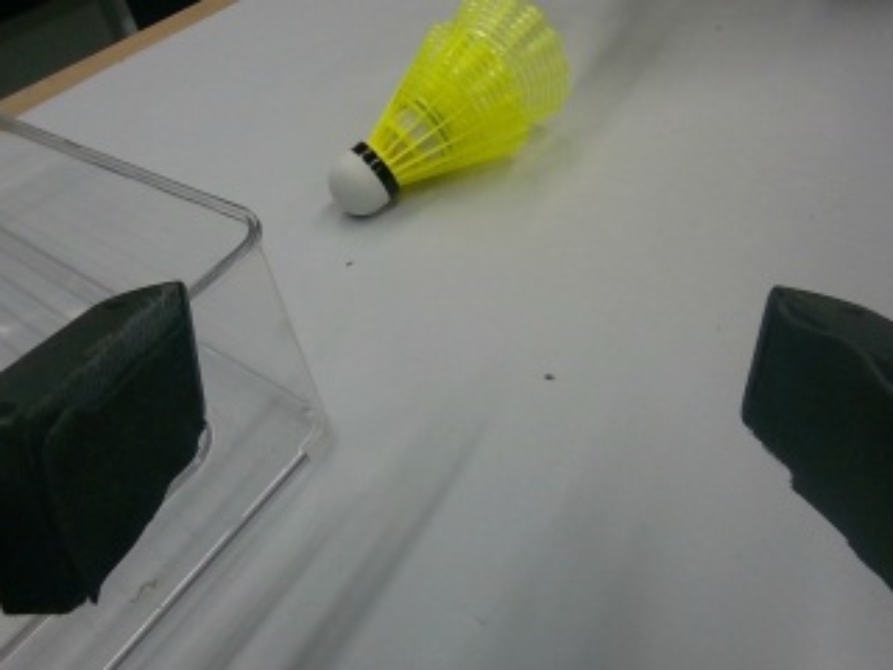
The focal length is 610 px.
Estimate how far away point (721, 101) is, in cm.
30.0
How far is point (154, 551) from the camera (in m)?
0.17
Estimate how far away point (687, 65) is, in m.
0.33
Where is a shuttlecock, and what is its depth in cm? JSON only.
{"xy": [484, 87], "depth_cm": 25.1}
